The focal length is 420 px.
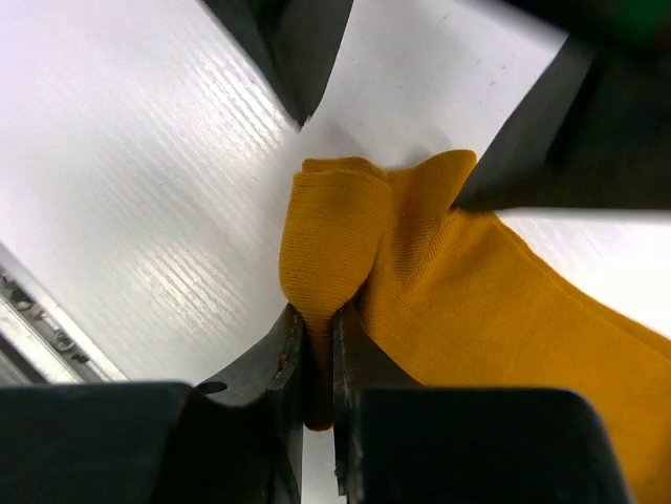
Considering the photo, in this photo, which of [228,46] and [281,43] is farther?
[228,46]

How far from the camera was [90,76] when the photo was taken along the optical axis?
0.154 m

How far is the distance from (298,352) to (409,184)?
88 millimetres

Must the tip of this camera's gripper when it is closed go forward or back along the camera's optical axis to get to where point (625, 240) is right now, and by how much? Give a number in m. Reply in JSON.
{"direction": "forward", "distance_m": 0.022}

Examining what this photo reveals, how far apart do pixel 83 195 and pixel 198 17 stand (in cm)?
8.1

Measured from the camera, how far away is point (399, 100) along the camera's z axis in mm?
164

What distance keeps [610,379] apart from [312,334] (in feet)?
0.431

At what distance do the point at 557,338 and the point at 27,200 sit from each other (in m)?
0.211

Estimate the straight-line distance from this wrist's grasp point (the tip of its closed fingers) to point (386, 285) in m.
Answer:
0.026

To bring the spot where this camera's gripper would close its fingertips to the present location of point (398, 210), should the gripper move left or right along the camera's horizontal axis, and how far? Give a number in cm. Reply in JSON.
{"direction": "right", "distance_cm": 2.9}

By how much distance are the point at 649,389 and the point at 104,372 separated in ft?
0.707

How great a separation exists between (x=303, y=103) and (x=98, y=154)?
0.293 feet

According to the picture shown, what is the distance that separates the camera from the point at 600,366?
0.546 ft

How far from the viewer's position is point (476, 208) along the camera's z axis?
11.0 centimetres

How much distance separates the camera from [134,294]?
0.156 metres

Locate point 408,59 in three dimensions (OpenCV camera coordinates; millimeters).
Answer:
(28, -78, 164)

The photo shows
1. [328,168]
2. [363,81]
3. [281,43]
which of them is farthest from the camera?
[363,81]

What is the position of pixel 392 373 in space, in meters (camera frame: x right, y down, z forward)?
(0.011, 0.023, 0.082)

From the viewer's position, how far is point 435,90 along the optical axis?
0.165 m

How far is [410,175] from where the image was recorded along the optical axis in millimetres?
160

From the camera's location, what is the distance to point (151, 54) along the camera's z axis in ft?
0.512

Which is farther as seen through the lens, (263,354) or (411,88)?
(411,88)

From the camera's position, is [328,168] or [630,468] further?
[630,468]

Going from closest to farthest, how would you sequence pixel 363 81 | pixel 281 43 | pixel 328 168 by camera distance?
pixel 281 43 → pixel 328 168 → pixel 363 81

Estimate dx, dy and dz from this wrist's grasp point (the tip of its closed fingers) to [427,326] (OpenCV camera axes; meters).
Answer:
(0.040, 0.008, 0.012)

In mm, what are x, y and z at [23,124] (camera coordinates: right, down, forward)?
(-117, -48, 152)

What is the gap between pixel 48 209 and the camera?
0.153 m
